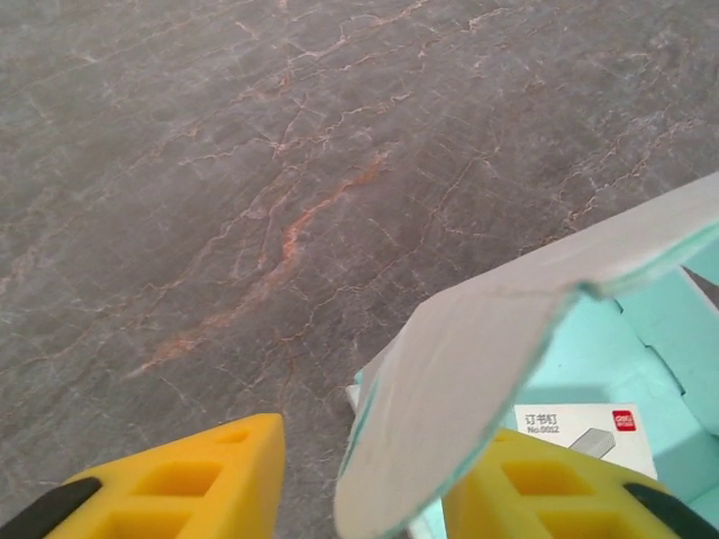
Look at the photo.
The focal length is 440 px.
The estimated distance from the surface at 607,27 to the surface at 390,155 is 21 cm.
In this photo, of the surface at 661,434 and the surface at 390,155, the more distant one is the surface at 390,155.
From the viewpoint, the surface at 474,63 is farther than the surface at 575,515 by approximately 24 cm.
